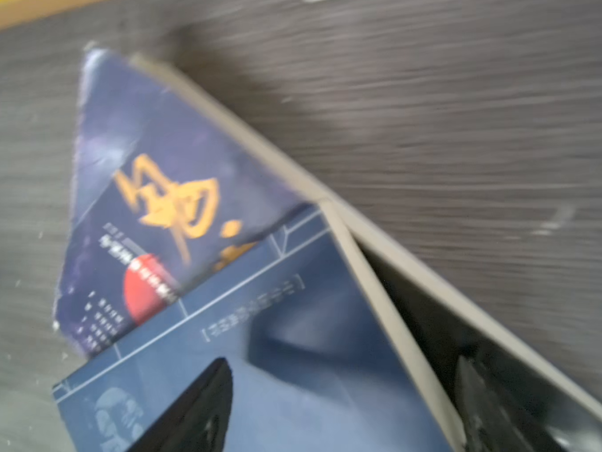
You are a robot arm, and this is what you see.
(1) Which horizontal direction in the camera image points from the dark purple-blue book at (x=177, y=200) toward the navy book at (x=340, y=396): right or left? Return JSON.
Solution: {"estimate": "right"}
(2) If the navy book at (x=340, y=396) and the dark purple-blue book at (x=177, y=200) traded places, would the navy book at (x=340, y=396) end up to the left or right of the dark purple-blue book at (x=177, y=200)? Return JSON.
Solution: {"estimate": "left"}
